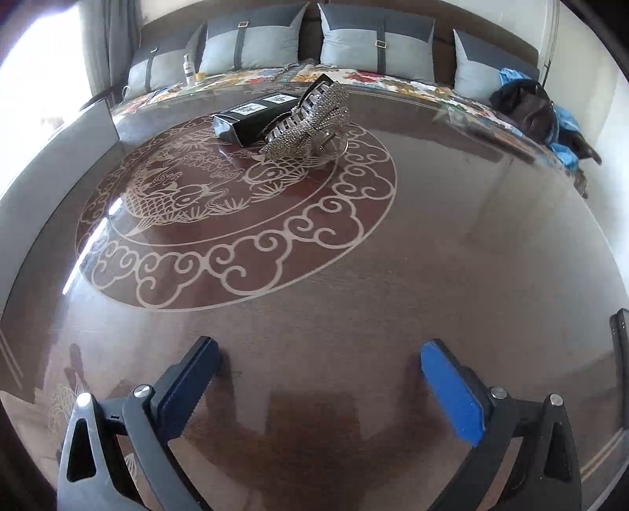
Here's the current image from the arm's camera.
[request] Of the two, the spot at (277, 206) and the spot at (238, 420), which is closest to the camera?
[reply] the spot at (238, 420)
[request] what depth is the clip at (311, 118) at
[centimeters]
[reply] approx. 16.4 cm
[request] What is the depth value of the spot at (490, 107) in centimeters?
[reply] approx. 76.3 cm
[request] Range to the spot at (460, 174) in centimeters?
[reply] approx. 21.3 cm
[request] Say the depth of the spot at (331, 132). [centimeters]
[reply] approx. 18.7 cm
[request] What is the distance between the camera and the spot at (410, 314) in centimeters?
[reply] approx. 12.7 cm
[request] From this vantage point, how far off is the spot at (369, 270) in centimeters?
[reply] approx. 14.2 cm
